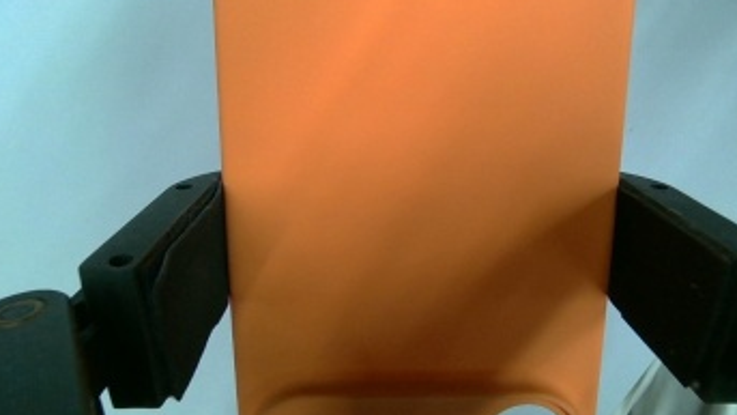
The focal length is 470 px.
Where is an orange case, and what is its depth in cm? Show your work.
Location: (422, 56)
Edge pixels: (226, 199), (613, 199)
Apparent size = 613 − 226 = 387 px
True size ≈ 6.9 cm
Depth = focal length × true size / apparent size = 470 × 6.9 / 387 = 8.4 cm
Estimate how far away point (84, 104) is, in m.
0.159
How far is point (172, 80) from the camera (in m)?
0.162
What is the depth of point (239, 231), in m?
0.084
